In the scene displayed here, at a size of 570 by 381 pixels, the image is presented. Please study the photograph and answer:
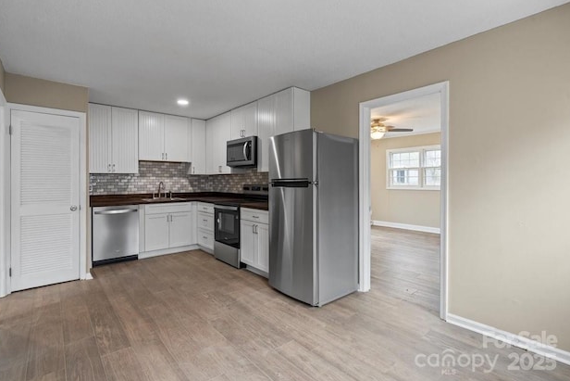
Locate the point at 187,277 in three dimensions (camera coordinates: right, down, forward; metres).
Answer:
(-1.26, 1.12, 3.62)

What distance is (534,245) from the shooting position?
2092 mm

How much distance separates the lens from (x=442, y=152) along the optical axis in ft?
8.34

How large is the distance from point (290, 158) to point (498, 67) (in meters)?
1.90

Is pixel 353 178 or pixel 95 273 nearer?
pixel 353 178

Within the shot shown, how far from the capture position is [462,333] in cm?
234

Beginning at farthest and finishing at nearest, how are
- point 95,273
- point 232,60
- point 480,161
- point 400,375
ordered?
1. point 95,273
2. point 232,60
3. point 480,161
4. point 400,375

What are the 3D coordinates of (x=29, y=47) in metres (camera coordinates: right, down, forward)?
(-2.32, -1.29, 2.50)

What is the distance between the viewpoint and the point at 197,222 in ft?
16.3

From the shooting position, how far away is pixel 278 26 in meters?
2.18

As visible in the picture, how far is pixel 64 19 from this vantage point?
2071mm

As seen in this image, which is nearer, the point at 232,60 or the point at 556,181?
the point at 556,181

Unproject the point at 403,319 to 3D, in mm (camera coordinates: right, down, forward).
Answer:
(1078, 1167, 2563)

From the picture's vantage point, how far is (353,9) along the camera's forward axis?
198 cm

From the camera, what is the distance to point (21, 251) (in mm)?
3156

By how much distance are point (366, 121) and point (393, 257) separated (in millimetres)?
2557

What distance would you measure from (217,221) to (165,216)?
3.24 feet

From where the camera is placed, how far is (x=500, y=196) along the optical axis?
223 centimetres

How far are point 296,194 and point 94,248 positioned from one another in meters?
3.15

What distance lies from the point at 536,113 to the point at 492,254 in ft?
3.65

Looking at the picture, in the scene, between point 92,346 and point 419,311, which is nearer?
point 92,346

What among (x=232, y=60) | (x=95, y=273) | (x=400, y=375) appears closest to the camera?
(x=400, y=375)

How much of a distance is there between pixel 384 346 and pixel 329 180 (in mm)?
1508
